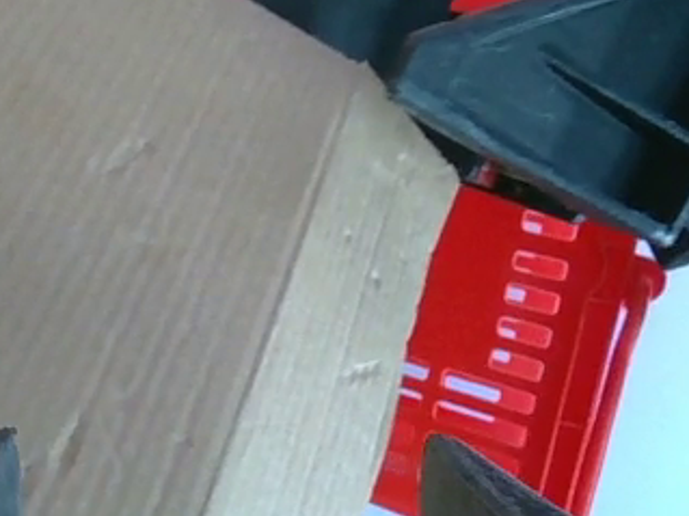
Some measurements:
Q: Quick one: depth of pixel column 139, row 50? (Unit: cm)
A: around 22.0 cm
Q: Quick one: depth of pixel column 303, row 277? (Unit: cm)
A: around 21.5 cm
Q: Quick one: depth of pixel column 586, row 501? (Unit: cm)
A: around 42.2 cm
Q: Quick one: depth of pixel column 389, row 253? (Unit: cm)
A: around 24.7 cm
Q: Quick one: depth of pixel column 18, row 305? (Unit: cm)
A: around 17.5 cm
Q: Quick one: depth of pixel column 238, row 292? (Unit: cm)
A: around 20.1 cm
